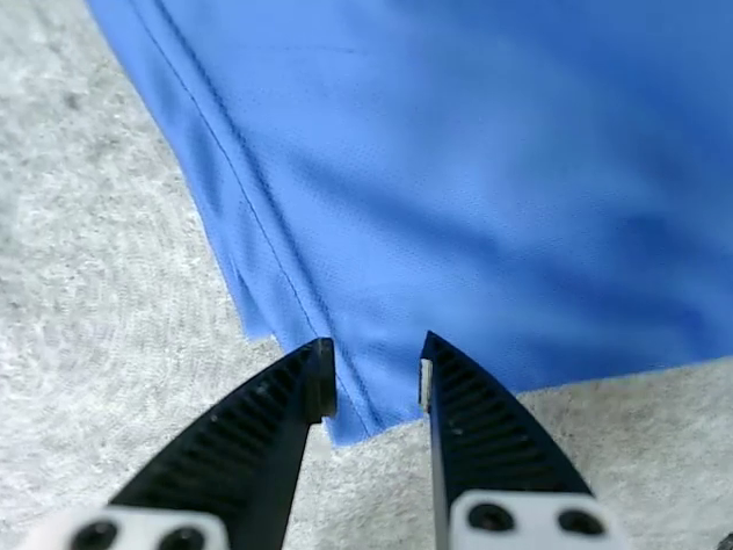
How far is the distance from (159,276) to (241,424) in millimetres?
96

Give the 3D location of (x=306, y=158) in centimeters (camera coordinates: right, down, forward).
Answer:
(-1.8, -3.5, 15.6)

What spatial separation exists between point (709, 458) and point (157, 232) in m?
0.24

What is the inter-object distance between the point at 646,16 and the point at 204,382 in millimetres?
184

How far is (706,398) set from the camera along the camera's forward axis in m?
0.21

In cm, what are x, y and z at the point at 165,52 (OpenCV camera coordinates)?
(-5.4, -5.9, 14.0)

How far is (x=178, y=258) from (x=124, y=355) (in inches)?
1.95

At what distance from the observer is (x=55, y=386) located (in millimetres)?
202

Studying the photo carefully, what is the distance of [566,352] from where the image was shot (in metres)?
0.20

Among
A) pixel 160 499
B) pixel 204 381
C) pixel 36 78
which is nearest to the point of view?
pixel 160 499

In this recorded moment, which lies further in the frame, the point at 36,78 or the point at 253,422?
the point at 36,78

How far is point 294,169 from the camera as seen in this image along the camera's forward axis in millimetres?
158

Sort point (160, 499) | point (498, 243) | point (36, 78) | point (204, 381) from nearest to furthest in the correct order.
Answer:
1. point (160, 499)
2. point (36, 78)
3. point (498, 243)
4. point (204, 381)

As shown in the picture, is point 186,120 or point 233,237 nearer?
point 186,120

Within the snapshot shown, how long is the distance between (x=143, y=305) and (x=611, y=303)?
163 millimetres

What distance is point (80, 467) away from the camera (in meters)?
0.23

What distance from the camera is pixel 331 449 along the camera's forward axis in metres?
0.22

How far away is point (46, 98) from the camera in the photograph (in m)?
0.14

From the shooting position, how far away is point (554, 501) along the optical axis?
7.8cm

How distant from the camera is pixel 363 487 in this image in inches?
9.26

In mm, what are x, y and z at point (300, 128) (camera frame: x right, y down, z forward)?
(-19, -42, 151)

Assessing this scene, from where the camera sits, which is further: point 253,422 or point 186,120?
point 186,120

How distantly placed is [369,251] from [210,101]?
0.216 feet
